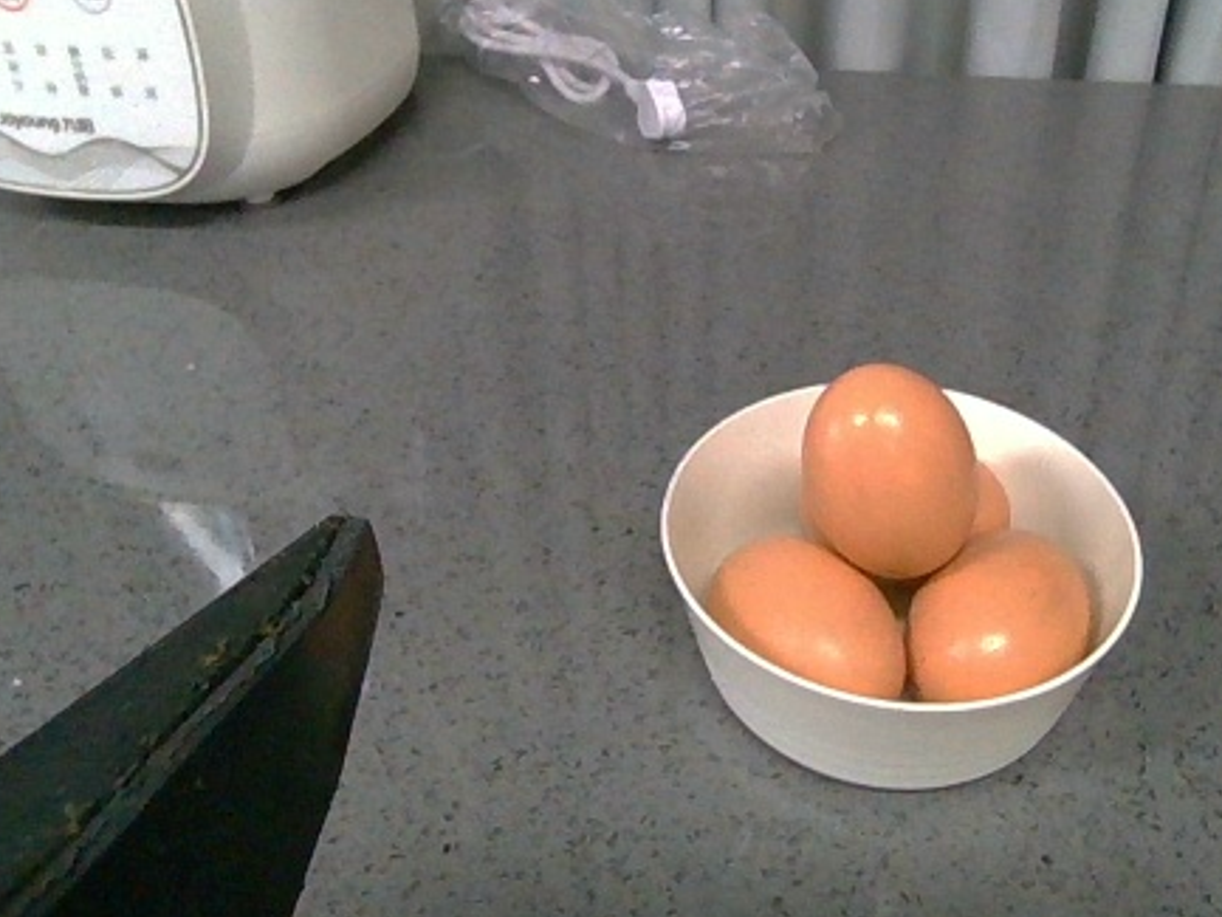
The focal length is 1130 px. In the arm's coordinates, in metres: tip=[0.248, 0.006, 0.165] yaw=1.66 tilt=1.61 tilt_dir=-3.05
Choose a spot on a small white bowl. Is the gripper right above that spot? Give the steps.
Small white bowl: pixel (893, 749)
Where the gripper would land: below the picture
Gap right in the picture ≈ 0.026 m
Gap up in the picture ≈ 0.097 m
Picture right, in the arm's axes = (cos(yaw), sin(yaw)) = (cos(1.66), sin(1.66)) = (-0.089, 0.996)
Picture up, in the arm's axes = (-sin(yaw), cos(yaw)) = (-0.996, -0.089)
Move = gap right * picture right + gap up * picture up = 0.026 * (-0.089, 0.996) + 0.097 * (-0.996, -0.089) = (-0.099, 0.017) m
Target = tip + move = (0.248, 0.006) + (-0.099, 0.017) = (0.149, 0.023) m
Distance to move = sqrt((-0.099)^2 + 0.017^2) = 0.100 m
Lined up (within 0.02 m)? 0.100 >= 0.02, so no
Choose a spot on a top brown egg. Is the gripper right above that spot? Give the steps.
Top brown egg: pixel (890, 472)
Where the gripper would land: below the picture
Gap right in the picture ≈ 0.027 m
Gap up in the picture ≈ 0.134 m
Picture right, in the arm's axes = (cos(yaw), sin(yaw)) = (cos(1.66), sin(1.66)) = (-0.089, 0.996)
Picture up, in the arm's axes = (-sin(yaw), cos(yaw)) = (-0.996, -0.089)
Move = gap right * picture right + gap up * picture up = 0.027 * (-0.089, 0.996) + 0.134 * (-0.996, -0.089) = (-0.136, 0.015) m
Target = tip + move = (0.248, 0.006) + (-0.136, 0.015) = (0.112, 0.021) m
Distance to move = sqrt((-0.136)^2 + 0.015^2) = 0.137 m
Lined up (within 0.02 m)? 0.137 >= 0.02, so no
